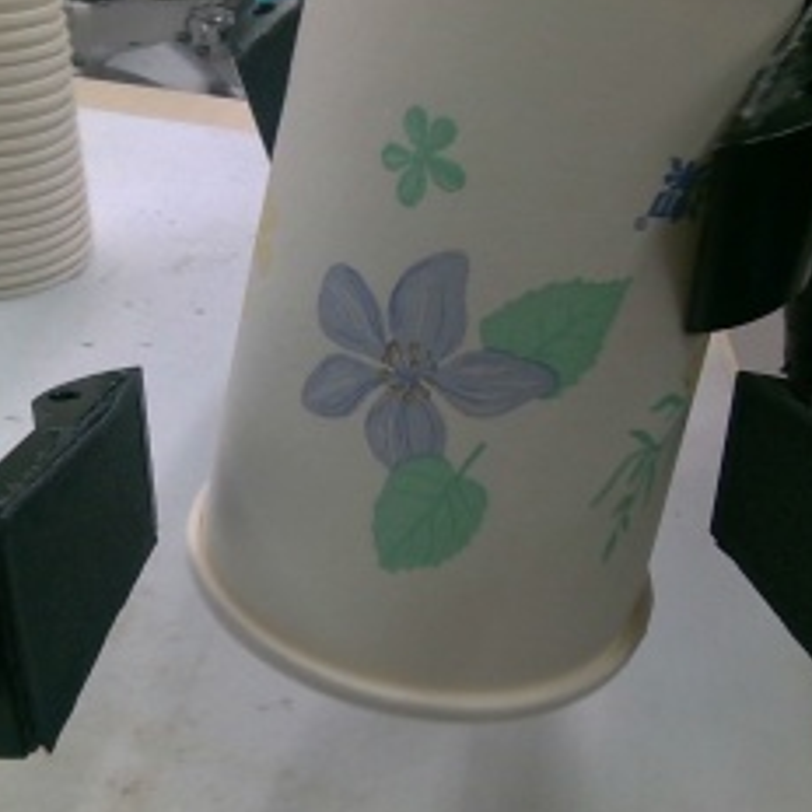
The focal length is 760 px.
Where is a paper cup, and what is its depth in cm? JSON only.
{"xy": [425, 512], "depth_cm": 8.8}
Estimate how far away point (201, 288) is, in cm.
29.5
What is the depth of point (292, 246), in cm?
8.8
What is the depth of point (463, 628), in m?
0.092
